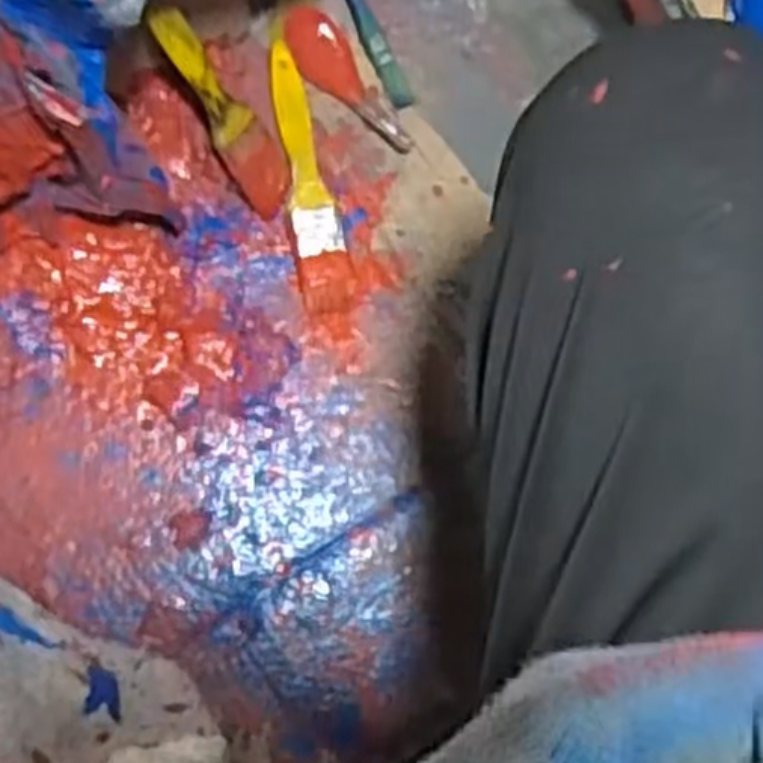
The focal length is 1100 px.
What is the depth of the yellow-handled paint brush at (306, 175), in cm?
72.3
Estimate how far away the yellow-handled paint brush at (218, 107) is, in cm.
66.5
